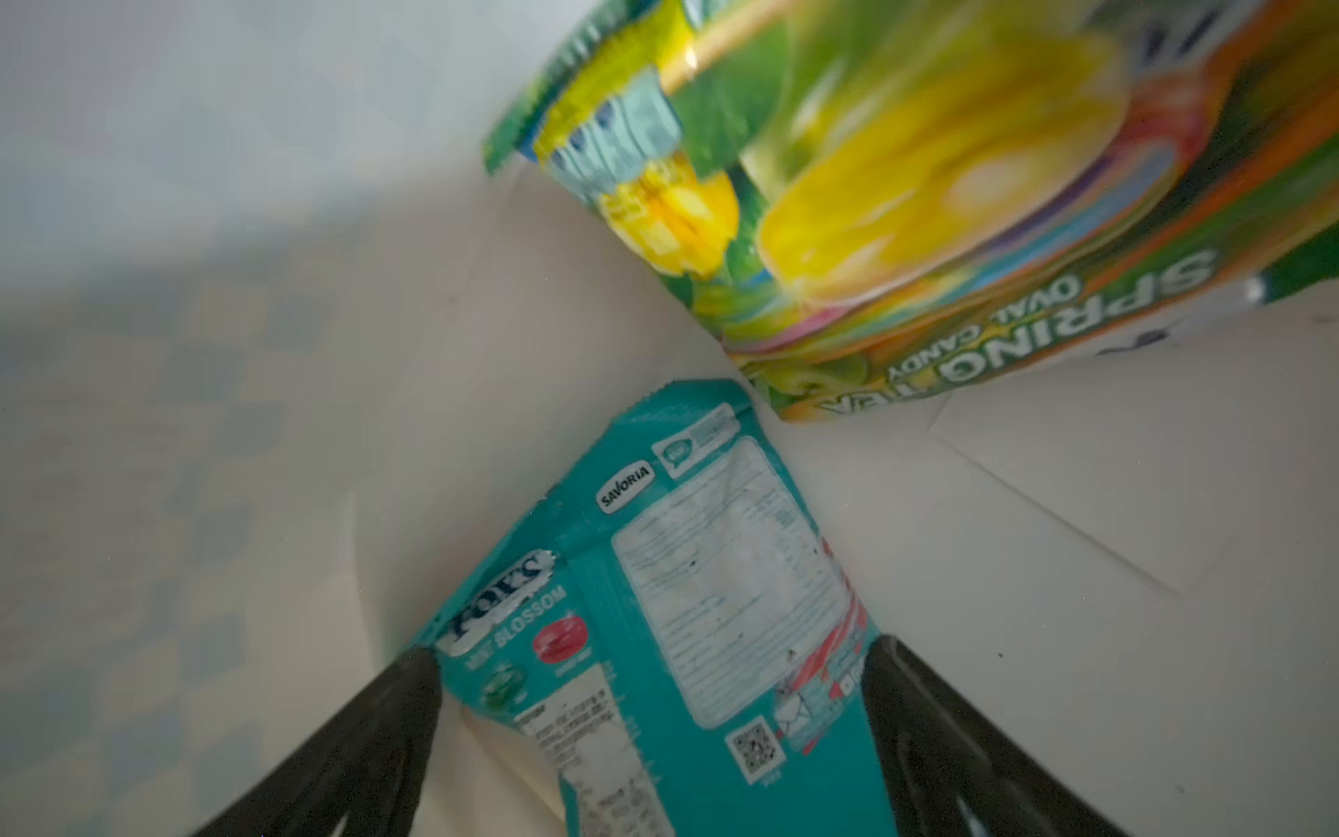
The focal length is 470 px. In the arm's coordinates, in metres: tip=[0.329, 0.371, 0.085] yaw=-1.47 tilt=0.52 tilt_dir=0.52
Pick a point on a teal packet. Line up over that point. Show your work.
Teal packet: at (657, 629)
Spot straight below the gripper: (691, 582)
Offset right in the picture ≈ -0.009 m
Offset up in the picture ≈ -0.012 m
Picture right, in the arm's axes = (cos(yaw), sin(yaw)) = (cos(-1.47), sin(-1.47)) = (0.101, -0.995)
Picture up, in the arm's axes = (-sin(yaw), cos(yaw)) = (0.995, 0.101)
Move = offset right × picture right + offset up × picture up = -0.009 × (0.101, -0.995) + (-0.012) × (0.995, 0.101) = (-0.013, 0.008) m
Target = tip + move = (0.329, 0.371) + (-0.013, 0.008) = (0.316, 0.379) m
Distance to move = √((-0.013)² + 0.008²) = 0.015 m
Lined up to begin with (within 0.02 m)? 0.015 < 0.02, so yes
